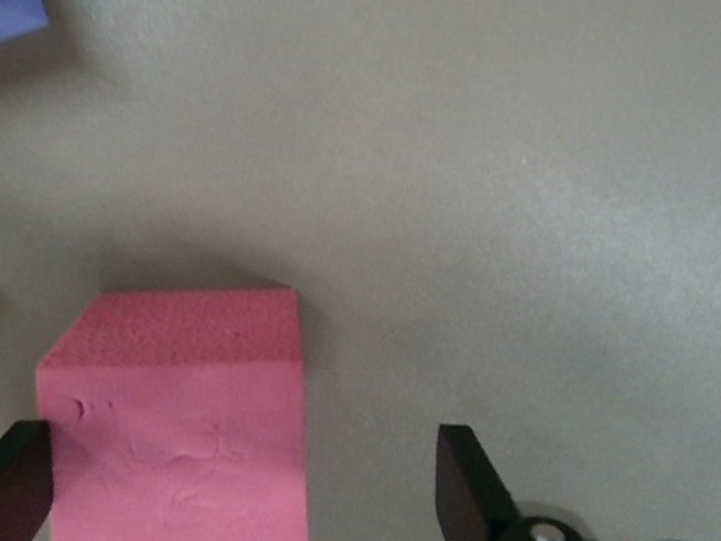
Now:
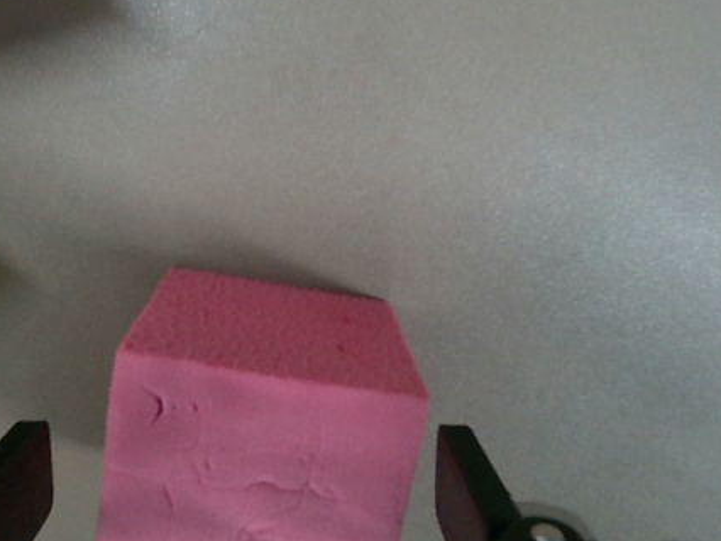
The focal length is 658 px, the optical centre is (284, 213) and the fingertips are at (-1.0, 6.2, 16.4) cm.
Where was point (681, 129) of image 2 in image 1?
[574, 161]
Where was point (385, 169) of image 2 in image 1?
[319, 197]
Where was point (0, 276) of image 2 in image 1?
out of view
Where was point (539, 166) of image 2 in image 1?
[453, 194]
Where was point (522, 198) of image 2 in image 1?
[440, 222]
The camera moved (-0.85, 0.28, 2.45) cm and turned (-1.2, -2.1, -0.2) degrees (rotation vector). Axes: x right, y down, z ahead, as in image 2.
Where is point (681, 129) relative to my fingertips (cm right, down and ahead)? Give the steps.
Same point in image 1: (574, 161)
Lens distortion: small
Without the rotation = (574, 161) rotated by (1.2, 2.1, 0.2) degrees = (604, 147)
Shift in x = 604 − 681 = -77 px
Pixels from centre = 604 − 284 = 320 px
Depth = (focal length × move right − pixels from centre × move ahead) / shift = (658 × (-0.85) − 320 × 2.45) / (-77) = (-559.3 − 784) / (-77) = -1343.3 / (-77) = 17.4 cm
Right of the camera = (x − centre x) × depth / focal length = (681 − 284) × 17.4 / 658 = 10.5 cm
Down from the camera = (y − centre y) × depth / focal length = (129 − 213) × 17.4 / 658 = -2.2 cm
Offset = (right, down, depth) − fingertips = (10.5, -2.2, 17.4) − (-1.0, 6.2, 16.4) = (11.5, -8.4, 1.0) cm
Is that point where the fingertips would close? no
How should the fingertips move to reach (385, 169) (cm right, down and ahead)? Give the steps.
Same point in image 1: (319, 197)
Lens distortion: small
Without the rotation = (319, 197) rotated by (1.2, 2.1, 0.2) degrees = (343, 183)
Shift in x = 343 − 385 = -42 px
Pixels from centre = 343 − 284 = 59 px
Depth = (focal length × move right − pixels from centre × move ahead) / shift = (658 × (-0.85) − 59 × 2.45) / (-42) = (-559.3 − 144.55) / (-42) = -703.85 / (-42) = 16.8 cm
Right of the camera = (x − centre x) × depth / focal length = (385 − 284) × 16.8 / 658 = 2.6 cm
Down from the camera = (y − centre y) × depth / focal length = (169 − 213) × 16.8 / 658 = -1.1 cm
Offset = (right, down, depth) − fingertips = (2.6, -1.1, 16.8) − (-1.0, 6.2, 16.4) = (3.6, -7.3, 0.4) cm
Is that point where the fingertips would close? no
